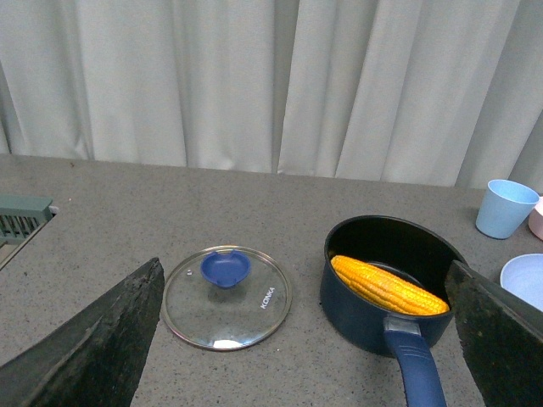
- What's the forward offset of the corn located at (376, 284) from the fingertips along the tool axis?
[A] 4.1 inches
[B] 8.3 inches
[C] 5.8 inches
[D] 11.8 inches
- B
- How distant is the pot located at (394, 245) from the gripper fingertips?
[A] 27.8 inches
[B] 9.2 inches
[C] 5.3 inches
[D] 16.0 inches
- D
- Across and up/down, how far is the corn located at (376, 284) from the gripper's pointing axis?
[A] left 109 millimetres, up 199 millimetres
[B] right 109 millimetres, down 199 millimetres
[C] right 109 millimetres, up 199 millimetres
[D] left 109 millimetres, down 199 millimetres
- B
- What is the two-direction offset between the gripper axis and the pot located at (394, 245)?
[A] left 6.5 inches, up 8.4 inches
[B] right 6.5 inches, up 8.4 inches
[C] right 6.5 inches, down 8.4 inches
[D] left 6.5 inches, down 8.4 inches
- C
